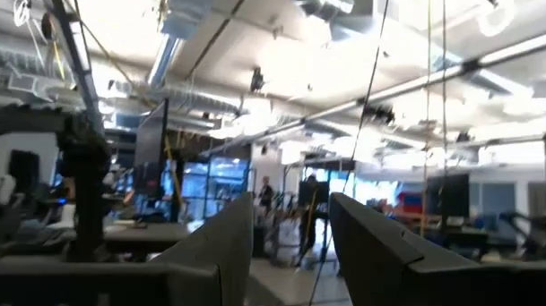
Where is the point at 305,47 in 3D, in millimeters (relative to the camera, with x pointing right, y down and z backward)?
(393, -1284, -3561)

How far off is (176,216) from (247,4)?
2367 millimetres

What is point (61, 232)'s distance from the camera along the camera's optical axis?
102.1cm

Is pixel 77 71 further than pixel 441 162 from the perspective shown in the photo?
No

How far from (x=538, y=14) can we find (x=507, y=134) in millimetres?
2817

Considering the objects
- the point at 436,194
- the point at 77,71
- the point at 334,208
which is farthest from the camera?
the point at 77,71

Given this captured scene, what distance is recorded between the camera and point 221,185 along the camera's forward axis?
5.56 m

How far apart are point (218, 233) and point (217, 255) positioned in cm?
1.0

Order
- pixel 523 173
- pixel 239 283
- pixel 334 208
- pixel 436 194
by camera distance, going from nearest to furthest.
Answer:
1. pixel 239 283
2. pixel 334 208
3. pixel 436 194
4. pixel 523 173

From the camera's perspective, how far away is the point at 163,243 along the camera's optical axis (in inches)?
41.46

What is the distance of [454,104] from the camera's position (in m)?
4.35

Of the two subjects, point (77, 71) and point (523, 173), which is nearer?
point (77, 71)

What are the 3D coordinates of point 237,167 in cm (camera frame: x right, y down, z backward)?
(-69.7, 28.8, -565.3)

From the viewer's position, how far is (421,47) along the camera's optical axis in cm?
297.3

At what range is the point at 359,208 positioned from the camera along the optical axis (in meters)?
0.09

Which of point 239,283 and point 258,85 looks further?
point 258,85

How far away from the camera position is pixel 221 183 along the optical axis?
18.250 ft

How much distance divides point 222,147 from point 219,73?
5.667 ft

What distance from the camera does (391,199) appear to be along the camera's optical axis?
512.4 centimetres

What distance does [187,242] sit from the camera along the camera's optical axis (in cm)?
6.6

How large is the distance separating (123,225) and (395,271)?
53.67 inches

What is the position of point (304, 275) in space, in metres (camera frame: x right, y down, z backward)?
(0.450, 1.756, -4.168)

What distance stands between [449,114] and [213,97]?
12.570 feet
